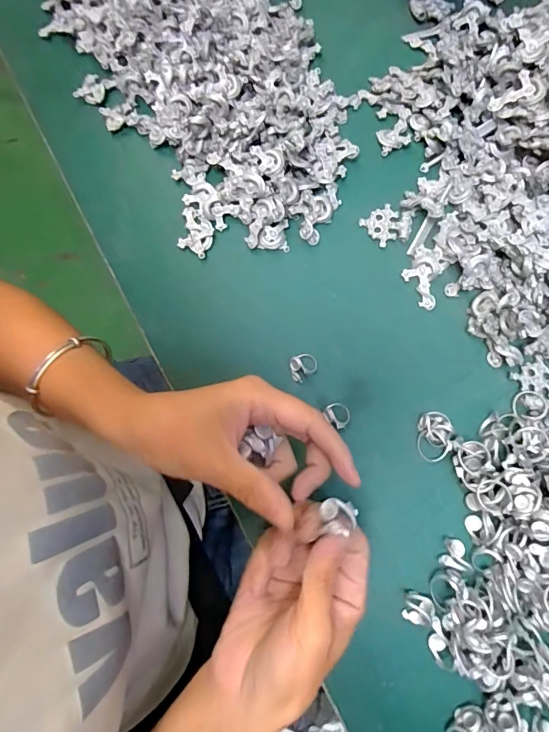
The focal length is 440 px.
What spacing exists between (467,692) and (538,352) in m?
0.241

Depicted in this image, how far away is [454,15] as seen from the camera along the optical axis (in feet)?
1.248

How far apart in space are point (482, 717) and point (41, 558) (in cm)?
28.9

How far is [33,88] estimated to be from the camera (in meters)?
0.434

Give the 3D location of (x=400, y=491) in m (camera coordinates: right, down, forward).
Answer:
(0.097, 0.092, 0.340)

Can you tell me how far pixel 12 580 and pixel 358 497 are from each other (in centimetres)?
21.9

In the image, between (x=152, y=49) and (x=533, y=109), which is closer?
(x=533, y=109)

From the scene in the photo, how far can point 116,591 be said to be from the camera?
0.272 m

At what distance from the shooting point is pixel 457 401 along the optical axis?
346mm

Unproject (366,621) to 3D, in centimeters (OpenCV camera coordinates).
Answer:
(6.7, 17.5, 33.2)

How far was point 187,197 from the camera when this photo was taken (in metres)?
0.382

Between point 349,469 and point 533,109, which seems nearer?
point 349,469

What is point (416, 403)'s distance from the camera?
13.76 inches

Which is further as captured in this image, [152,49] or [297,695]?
[152,49]

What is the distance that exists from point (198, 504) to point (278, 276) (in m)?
0.231

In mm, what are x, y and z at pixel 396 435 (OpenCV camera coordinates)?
(96, 52, 345)

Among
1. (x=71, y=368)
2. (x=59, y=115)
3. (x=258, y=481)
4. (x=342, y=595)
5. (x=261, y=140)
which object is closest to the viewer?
(x=258, y=481)

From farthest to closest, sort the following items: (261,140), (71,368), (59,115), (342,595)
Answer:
(59,115)
(261,140)
(71,368)
(342,595)

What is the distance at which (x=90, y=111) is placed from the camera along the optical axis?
41.6cm

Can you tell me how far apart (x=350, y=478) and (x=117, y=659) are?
15.4cm

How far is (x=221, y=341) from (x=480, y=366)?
217 millimetres

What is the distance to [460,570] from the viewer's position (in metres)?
0.325

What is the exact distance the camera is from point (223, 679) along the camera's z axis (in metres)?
0.261
